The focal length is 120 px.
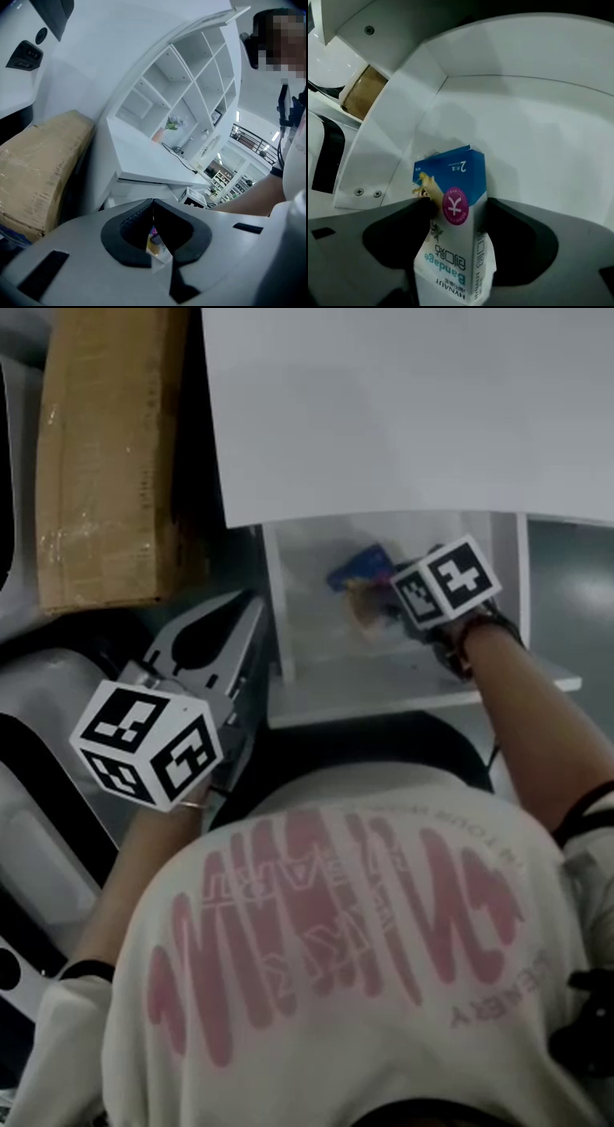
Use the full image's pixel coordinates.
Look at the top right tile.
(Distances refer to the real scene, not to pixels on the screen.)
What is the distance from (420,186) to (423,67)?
17.8cm

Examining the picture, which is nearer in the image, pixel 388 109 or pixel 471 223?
pixel 471 223

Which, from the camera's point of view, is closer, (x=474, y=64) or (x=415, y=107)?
(x=474, y=64)

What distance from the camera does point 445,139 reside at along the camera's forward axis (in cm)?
15.8

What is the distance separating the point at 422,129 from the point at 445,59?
0.124 metres

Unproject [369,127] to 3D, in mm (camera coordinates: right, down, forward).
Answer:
(-125, -32, 133)

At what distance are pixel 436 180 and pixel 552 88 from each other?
0.164 metres

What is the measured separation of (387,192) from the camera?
0.596 ft

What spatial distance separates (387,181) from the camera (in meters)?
0.181

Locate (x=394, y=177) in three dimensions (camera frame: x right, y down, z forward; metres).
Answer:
(-0.112, 0.043, 0.184)

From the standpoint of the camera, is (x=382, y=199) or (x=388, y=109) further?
(x=382, y=199)

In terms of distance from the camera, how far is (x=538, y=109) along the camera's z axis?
112 mm

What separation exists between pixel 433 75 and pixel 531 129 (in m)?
0.178

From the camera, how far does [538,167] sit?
0.333 feet

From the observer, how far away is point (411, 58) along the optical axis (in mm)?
136

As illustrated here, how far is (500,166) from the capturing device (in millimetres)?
118

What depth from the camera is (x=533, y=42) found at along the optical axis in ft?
0.255
